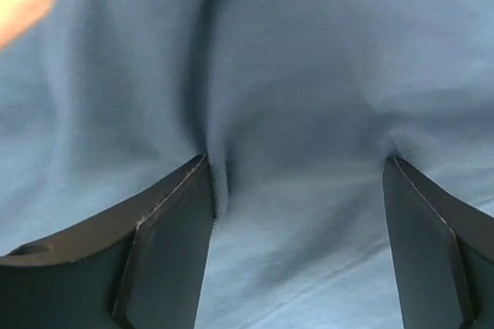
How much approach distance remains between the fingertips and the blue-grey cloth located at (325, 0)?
about 1.3 in

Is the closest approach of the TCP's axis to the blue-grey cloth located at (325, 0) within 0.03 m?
no

